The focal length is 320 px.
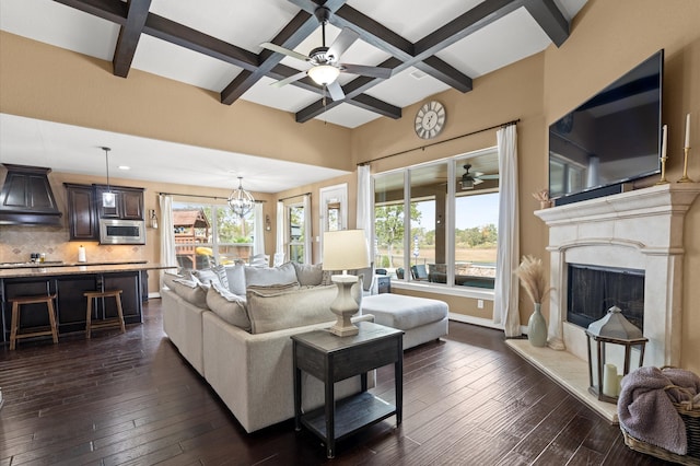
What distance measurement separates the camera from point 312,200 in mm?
7809

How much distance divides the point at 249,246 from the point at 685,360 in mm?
8636

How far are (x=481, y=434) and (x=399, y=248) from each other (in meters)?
3.87

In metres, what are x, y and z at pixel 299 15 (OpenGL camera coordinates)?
(-0.48, 2.07, -3.07)

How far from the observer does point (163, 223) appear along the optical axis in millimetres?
7344

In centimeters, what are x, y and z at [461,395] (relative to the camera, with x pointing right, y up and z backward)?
(88, -129, -257)

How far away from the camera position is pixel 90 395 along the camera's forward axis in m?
2.63

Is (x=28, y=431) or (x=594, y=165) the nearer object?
(x=28, y=431)

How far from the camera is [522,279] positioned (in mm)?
3590

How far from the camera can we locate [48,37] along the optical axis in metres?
3.37

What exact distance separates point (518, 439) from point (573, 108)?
9.69 ft

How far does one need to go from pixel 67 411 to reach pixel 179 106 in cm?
366

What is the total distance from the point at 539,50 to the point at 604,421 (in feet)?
12.7

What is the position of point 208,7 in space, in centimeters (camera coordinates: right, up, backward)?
(-131, 209, -298)

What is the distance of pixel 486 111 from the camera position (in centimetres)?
445

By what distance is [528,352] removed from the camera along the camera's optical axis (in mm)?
3338

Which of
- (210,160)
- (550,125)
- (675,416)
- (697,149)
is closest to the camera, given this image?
(675,416)

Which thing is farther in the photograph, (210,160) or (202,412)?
(210,160)

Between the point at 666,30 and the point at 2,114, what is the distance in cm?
593

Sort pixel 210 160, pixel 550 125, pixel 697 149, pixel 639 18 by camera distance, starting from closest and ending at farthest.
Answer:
pixel 697 149 < pixel 639 18 < pixel 550 125 < pixel 210 160

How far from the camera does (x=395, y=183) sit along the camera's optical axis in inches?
232

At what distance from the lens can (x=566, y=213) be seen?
3221mm

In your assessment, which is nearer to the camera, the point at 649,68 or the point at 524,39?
the point at 649,68
